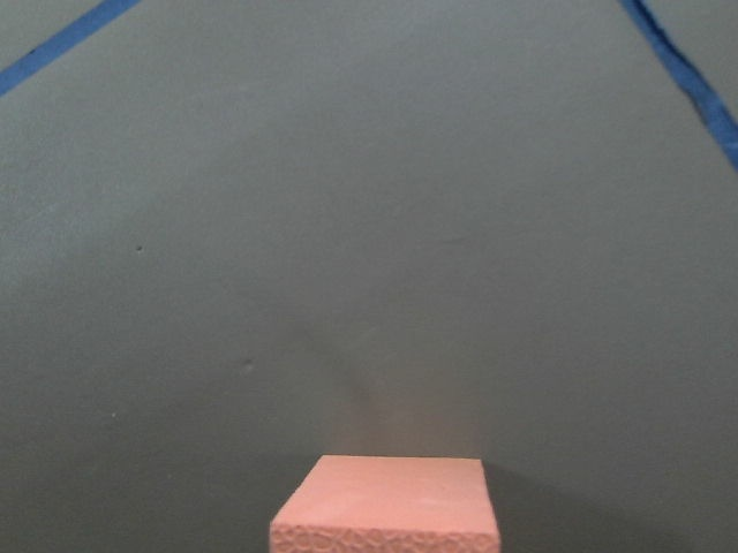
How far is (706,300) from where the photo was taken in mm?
190

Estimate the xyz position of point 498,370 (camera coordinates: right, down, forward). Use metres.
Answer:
(0.048, 0.034, 0.198)

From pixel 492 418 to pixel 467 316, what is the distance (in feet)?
0.127

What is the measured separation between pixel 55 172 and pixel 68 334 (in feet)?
0.225

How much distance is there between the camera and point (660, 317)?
192 millimetres

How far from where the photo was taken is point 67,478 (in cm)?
21.8

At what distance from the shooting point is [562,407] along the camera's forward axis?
0.638ft

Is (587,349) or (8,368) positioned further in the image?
(8,368)

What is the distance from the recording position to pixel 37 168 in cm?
22.6

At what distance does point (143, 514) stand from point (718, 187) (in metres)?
0.250

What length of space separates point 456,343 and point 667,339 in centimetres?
7.4

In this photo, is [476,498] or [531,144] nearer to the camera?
[476,498]

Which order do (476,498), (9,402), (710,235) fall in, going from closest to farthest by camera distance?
(476,498) < (710,235) < (9,402)

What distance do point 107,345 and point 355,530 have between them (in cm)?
14.0

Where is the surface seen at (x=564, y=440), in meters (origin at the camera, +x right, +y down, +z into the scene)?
(0.070, 0.058, 0.194)

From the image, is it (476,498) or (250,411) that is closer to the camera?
(476,498)

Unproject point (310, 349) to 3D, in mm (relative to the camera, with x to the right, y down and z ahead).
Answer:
(-23, 27, 207)

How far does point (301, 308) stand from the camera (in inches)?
8.21

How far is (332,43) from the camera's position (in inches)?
8.35

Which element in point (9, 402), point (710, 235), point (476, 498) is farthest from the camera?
point (9, 402)

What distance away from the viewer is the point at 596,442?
192mm

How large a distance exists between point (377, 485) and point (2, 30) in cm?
24.6

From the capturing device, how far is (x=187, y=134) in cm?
21.8
